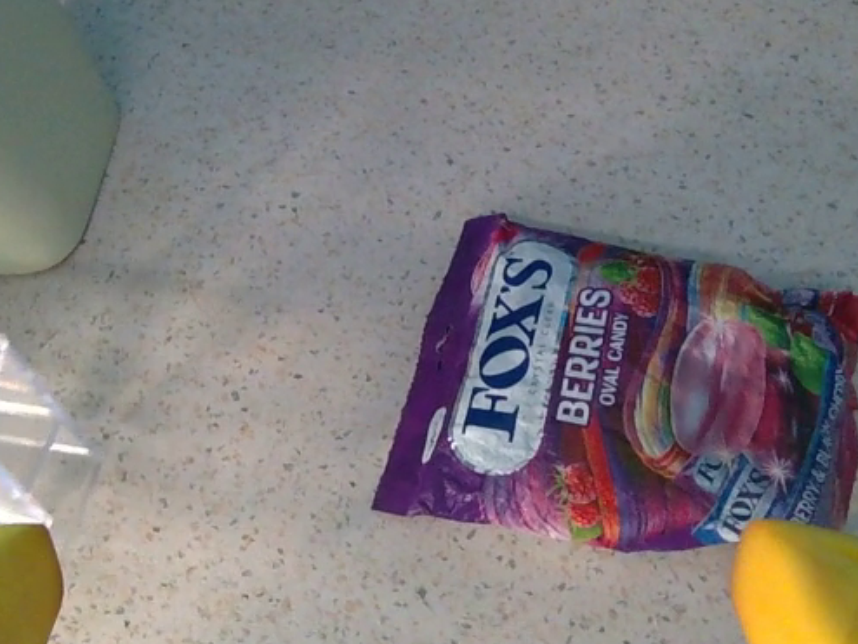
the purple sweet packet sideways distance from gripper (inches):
3.3 right
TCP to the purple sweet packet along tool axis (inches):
5.0
